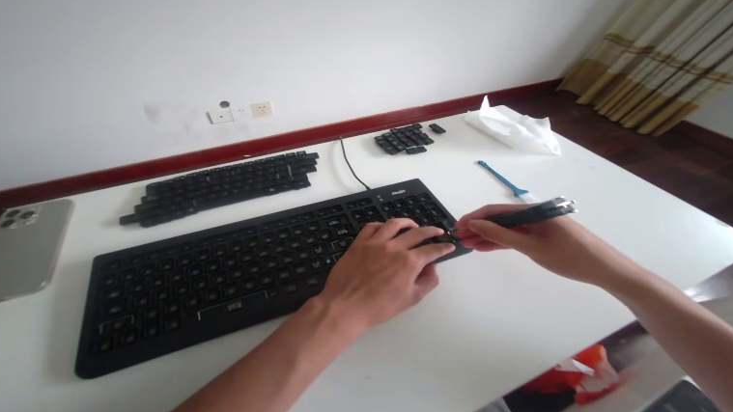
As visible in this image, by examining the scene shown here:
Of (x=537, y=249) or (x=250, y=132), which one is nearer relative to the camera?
(x=537, y=249)

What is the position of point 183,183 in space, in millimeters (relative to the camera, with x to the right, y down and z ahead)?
(-275, -44, 428)

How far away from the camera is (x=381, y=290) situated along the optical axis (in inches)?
12.09

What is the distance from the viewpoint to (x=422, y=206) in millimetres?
428

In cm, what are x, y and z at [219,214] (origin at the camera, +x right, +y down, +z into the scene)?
(-19.6, 1.6, 39.5)

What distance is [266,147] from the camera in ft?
4.249

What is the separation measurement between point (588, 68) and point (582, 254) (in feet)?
7.690

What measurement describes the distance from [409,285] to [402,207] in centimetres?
14.3

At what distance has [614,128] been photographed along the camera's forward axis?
1785mm

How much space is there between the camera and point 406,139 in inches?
20.86

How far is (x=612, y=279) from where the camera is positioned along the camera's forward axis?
11.29 inches

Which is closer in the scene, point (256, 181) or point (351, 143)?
point (256, 181)

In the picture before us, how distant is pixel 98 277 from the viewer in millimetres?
331

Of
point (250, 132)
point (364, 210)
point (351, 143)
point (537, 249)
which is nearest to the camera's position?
point (537, 249)

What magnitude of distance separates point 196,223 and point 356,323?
25.0 centimetres

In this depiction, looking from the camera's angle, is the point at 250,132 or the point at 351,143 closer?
the point at 351,143

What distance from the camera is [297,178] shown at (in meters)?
0.454

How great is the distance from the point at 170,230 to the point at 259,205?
0.115m

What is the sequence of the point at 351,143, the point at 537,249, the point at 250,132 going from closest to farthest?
1. the point at 537,249
2. the point at 351,143
3. the point at 250,132

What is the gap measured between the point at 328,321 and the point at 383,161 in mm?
307

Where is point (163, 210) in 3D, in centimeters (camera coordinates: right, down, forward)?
(-27.6, 0.8, 39.5)

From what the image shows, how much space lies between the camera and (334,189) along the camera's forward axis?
0.440 metres

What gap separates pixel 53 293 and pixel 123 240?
88 millimetres
